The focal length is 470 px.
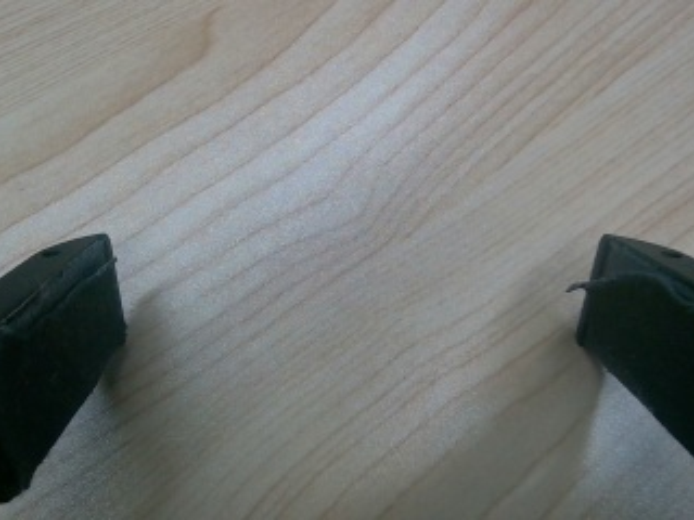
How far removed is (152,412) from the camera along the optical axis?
0.088m

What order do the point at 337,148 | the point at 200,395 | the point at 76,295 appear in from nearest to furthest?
the point at 76,295 < the point at 200,395 < the point at 337,148

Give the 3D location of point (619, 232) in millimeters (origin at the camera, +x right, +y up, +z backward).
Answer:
(61, 6, -111)

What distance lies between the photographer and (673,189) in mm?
117

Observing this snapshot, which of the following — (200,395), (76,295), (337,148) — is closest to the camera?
(76,295)

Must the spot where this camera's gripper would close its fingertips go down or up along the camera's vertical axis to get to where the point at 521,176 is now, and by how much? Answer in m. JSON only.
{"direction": "up", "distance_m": 0.022}

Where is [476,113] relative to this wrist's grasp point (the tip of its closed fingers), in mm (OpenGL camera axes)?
(30, 39, -10)

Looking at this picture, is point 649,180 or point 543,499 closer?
point 543,499

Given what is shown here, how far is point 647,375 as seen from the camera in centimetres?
7.5

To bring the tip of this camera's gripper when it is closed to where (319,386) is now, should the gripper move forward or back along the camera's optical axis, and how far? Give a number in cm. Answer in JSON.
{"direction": "back", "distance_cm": 2.0}

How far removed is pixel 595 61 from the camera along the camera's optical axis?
5.18 inches

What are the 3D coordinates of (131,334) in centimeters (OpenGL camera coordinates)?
(-4.4, -1.5, -9.3)

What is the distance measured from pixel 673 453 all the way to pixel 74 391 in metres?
0.106

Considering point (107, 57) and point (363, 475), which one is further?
point (107, 57)

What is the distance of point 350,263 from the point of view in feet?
0.337

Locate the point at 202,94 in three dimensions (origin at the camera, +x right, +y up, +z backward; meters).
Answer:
(-0.037, 0.043, -0.119)

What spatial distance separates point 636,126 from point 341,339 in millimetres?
93

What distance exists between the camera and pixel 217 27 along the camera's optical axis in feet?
0.421

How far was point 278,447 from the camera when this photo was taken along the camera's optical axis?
8.7cm

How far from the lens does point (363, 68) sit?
0.411 ft

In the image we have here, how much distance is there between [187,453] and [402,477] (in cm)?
4.0

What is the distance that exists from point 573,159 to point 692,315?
0.202 ft

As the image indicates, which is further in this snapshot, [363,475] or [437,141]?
[437,141]

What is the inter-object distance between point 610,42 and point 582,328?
87mm

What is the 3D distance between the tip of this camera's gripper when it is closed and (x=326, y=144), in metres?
0.031

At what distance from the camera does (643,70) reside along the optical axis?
132 millimetres

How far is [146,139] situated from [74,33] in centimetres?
4.4
